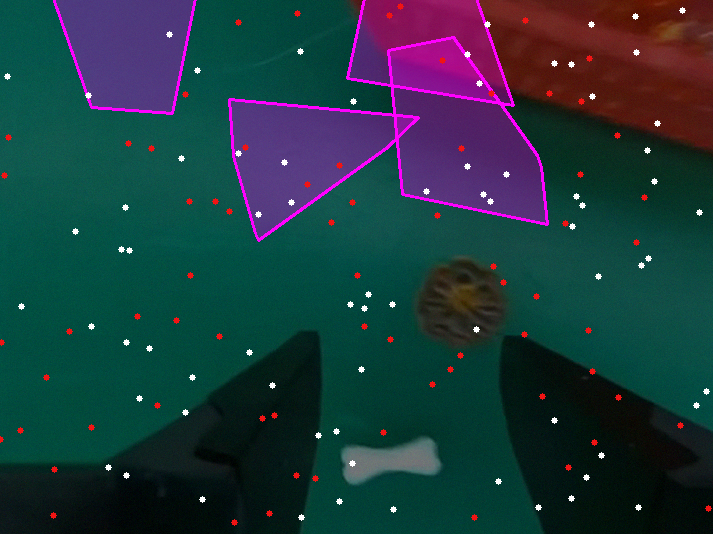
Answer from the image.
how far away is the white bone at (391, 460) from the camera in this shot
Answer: 14.6 cm
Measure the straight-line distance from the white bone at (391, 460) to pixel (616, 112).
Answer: 10.7 cm
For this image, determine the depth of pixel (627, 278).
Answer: 14.3 cm
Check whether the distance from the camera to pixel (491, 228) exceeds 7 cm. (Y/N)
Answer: Y
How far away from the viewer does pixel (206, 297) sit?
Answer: 15.6 cm
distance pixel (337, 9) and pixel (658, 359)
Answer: 13.0 cm
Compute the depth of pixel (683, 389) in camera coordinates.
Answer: 14.0 cm
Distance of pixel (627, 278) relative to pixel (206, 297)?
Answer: 11.5 cm
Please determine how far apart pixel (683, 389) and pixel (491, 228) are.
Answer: 6.5 cm
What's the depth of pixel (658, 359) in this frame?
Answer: 14.2 cm
